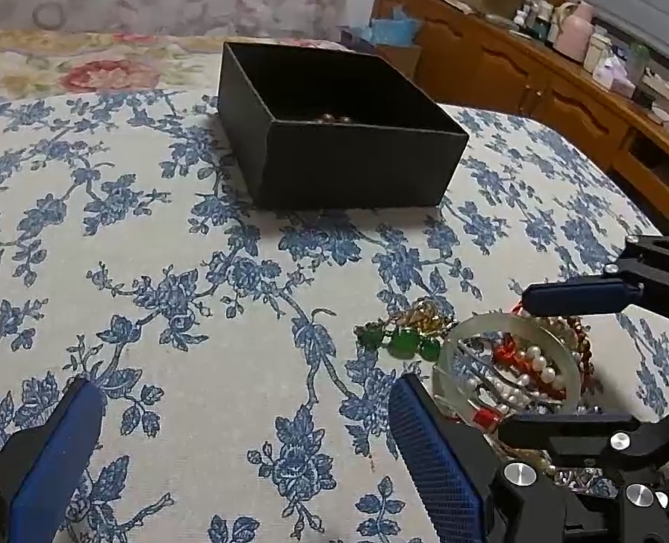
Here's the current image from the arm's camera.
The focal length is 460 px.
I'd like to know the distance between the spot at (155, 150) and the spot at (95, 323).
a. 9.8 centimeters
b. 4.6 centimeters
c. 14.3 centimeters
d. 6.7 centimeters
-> c
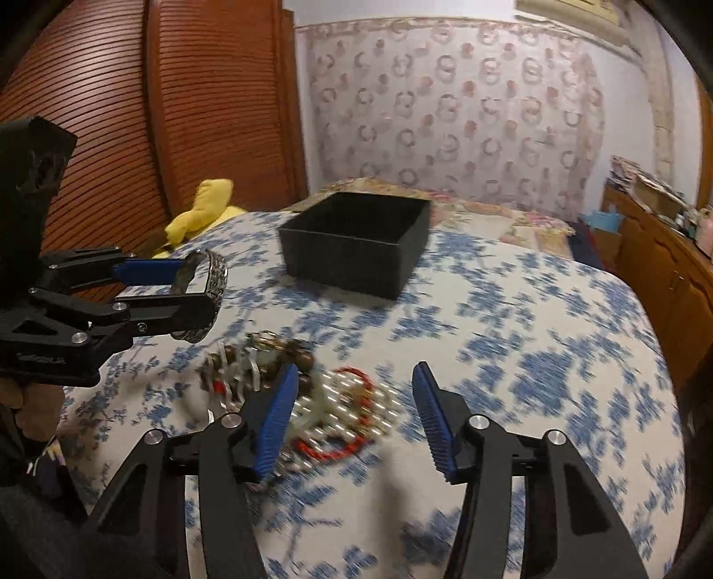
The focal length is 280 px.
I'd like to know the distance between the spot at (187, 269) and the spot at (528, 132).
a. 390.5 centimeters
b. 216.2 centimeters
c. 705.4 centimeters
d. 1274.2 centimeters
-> b
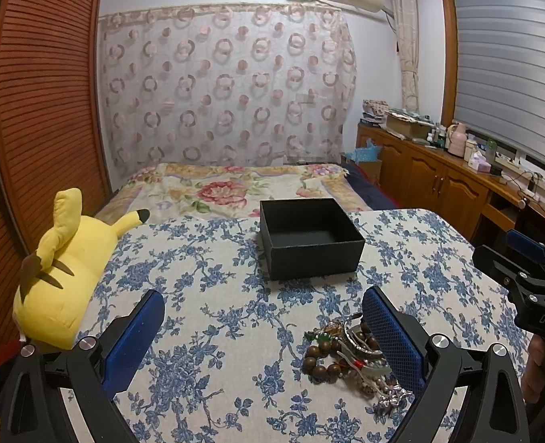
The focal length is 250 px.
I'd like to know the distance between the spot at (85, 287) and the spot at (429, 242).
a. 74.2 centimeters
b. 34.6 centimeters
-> a
